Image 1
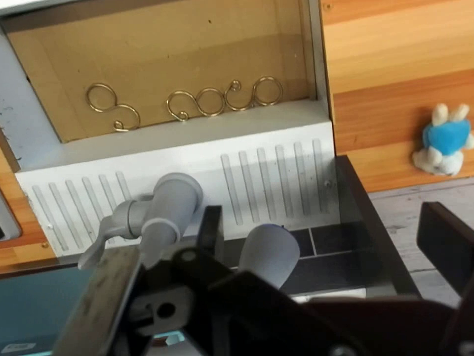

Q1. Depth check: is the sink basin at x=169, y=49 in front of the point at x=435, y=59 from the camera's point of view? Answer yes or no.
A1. no

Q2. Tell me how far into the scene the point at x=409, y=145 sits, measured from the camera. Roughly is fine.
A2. approximately 33 cm

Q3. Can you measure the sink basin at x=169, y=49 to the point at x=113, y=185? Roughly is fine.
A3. approximately 16 cm

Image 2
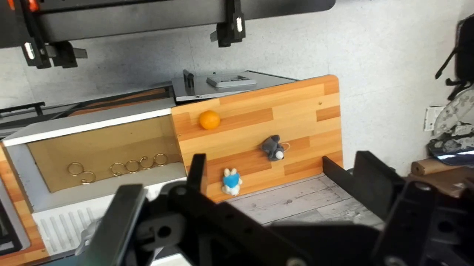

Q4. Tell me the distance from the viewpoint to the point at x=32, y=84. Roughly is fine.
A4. approximately 96 cm

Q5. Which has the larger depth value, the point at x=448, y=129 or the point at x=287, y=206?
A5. the point at x=448, y=129

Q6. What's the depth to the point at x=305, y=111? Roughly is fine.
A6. approximately 62 cm

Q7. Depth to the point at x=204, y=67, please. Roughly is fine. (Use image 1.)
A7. approximately 42 cm

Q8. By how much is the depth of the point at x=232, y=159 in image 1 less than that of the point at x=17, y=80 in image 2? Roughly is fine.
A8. 58 cm

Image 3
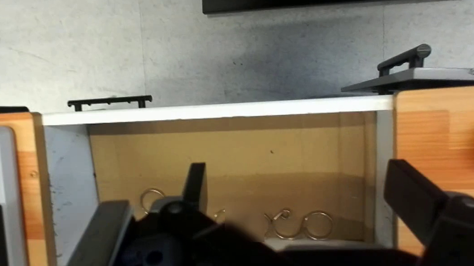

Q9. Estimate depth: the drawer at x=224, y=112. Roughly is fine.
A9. approximately 30 cm

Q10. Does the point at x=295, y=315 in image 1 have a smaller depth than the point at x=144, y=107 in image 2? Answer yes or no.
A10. yes

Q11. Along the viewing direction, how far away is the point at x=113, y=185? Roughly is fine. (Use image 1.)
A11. approximately 39 cm

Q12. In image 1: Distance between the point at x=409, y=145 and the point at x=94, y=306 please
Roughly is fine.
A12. approximately 32 cm

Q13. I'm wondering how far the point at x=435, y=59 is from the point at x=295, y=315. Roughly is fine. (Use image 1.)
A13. approximately 29 cm

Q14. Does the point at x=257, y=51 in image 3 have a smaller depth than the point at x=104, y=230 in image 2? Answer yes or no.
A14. no

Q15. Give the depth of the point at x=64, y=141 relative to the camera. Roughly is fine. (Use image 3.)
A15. approximately 36 cm

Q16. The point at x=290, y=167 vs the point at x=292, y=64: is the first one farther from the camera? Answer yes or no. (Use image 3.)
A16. no

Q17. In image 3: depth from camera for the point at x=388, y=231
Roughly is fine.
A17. approximately 26 cm

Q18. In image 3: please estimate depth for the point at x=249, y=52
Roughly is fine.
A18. approximately 80 cm

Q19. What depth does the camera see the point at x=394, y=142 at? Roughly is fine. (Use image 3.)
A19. approximately 25 cm

